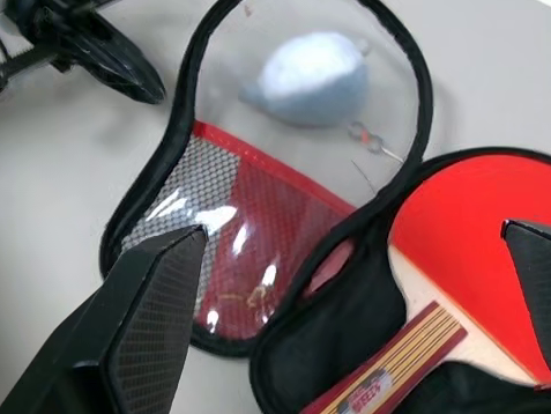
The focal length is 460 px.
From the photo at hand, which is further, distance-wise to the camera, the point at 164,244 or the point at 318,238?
the point at 318,238

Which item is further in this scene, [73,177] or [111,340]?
[73,177]

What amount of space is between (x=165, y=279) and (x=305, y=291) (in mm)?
195

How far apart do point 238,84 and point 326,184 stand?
0.381 feet

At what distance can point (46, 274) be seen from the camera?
0.309m

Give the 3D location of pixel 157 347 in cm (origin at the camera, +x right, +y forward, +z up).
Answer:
(-2.0, 7.8, -2.3)

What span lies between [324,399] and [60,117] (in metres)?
0.299

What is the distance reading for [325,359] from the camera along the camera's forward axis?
250mm

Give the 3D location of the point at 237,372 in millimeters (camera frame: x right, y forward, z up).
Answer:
(-22, 273, -98)

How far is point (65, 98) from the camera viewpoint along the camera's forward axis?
0.388 metres

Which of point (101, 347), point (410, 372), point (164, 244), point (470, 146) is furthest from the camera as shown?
point (470, 146)

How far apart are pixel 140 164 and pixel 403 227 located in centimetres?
20.2

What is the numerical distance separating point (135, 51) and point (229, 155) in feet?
0.334

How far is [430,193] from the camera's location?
0.980 ft

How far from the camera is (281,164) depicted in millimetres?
310

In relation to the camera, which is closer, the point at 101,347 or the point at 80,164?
the point at 101,347

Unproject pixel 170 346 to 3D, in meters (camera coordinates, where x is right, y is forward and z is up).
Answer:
(-0.019, 0.084, -0.025)

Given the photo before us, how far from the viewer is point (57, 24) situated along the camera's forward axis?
30.2cm

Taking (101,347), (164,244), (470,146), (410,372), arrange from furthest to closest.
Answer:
(470,146) > (410,372) > (164,244) > (101,347)

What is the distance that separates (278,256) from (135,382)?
219 millimetres

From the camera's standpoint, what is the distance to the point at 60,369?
61 mm

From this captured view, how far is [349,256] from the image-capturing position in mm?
279

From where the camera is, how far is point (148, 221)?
1.004ft
